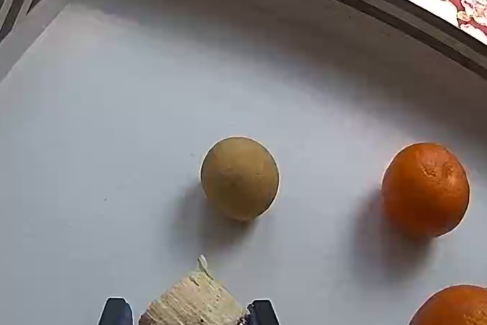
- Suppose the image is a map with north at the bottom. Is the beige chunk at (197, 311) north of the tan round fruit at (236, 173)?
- yes
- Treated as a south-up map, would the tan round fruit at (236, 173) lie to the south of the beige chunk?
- yes
